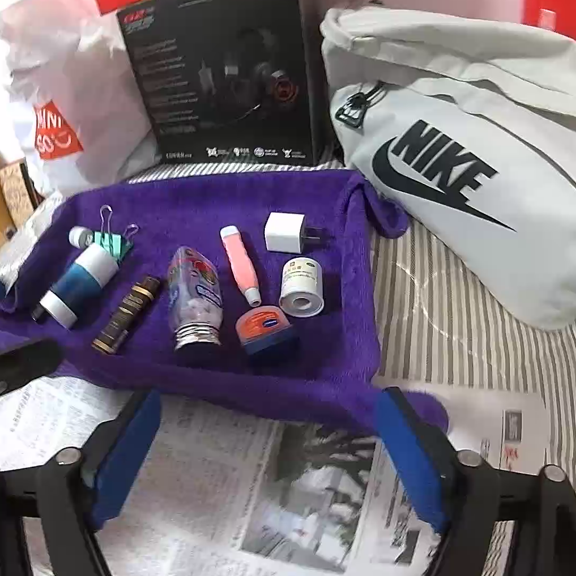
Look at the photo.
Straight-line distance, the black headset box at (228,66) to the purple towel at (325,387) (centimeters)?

Roughly 31.8cm in a straight line.

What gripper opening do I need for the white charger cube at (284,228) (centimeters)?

It measures about 2.9cm.

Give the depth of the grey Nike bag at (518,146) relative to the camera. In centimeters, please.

About 14.7cm from the camera.

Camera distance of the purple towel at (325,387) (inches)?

It's roughly 6.2in from the lens.

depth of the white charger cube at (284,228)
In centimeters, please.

It's 24.8cm away.

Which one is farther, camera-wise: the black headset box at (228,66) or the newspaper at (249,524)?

Looks like the black headset box.

